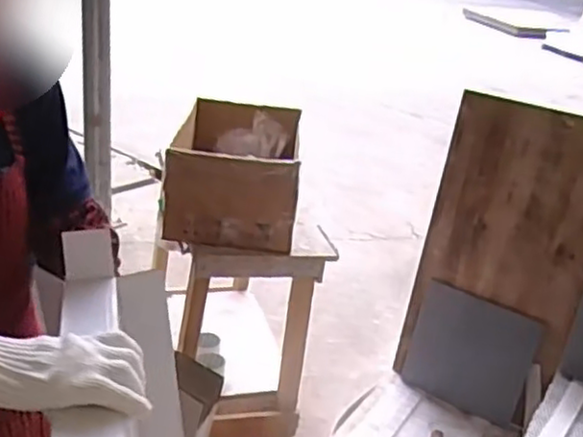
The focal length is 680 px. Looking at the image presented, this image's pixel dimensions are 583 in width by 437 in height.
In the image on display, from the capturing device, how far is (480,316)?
5.988 feet

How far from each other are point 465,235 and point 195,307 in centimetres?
74.7

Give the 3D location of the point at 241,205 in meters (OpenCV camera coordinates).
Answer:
(-0.108, -0.029, 1.468)

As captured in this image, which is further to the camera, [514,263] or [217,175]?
[514,263]

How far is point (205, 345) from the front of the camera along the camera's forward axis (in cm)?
187.9

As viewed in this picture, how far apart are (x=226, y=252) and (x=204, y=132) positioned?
20.74 inches

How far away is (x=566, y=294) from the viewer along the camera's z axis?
5.650 ft

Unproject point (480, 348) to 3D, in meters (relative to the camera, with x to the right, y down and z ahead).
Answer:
(0.500, 0.343, 1.829)

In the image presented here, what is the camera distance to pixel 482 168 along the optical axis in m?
1.78

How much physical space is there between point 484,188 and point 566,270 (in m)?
0.28

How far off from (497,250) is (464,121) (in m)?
0.34

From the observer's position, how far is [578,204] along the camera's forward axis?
5.477 ft

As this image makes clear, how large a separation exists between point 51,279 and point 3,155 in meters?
0.16

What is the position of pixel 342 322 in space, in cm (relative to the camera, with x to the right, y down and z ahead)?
(19.7, 40.4, 266.9)

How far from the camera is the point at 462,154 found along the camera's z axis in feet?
5.87

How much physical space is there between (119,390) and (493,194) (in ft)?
4.59

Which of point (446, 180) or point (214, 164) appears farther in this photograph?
point (446, 180)

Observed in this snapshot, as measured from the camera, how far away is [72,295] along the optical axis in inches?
28.57

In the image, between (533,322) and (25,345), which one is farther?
(533,322)

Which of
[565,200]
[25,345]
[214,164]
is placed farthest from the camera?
[565,200]

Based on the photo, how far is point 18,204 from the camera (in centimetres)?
84.8

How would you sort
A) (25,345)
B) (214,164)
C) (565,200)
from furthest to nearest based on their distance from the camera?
(565,200)
(214,164)
(25,345)

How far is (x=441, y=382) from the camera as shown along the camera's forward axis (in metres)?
1.88
